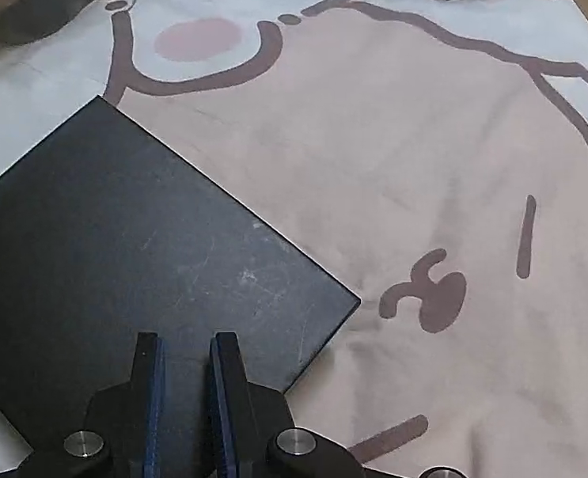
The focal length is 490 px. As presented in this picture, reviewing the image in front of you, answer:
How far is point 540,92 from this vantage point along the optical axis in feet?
0.76

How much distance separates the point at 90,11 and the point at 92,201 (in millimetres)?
213

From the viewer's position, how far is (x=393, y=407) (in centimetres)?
15.2

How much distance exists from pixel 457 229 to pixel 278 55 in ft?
0.42

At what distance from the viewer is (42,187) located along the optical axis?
0.13m

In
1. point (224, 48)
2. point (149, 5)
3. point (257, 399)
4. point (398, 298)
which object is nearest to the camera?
point (257, 399)

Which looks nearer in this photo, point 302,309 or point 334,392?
point 302,309

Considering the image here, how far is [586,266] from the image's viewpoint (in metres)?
0.18

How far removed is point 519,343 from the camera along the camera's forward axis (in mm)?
164

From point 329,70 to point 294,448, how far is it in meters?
0.20

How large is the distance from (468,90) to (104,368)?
0.21 metres

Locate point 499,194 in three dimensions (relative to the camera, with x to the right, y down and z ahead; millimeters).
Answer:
(90, -18, 197)

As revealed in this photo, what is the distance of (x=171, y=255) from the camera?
12.5 cm

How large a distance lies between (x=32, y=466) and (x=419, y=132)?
0.648 ft

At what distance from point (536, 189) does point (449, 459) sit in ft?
0.40

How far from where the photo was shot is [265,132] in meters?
0.21

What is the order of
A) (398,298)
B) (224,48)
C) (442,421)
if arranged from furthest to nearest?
(224,48)
(398,298)
(442,421)

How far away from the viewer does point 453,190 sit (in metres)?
0.20

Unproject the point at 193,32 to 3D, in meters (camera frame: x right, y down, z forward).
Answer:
(-0.053, -0.116, 0.253)

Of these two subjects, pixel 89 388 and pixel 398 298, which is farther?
pixel 398 298

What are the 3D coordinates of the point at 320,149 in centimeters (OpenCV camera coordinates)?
(1.2, -3.8, 20.8)

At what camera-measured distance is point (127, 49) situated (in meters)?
0.25
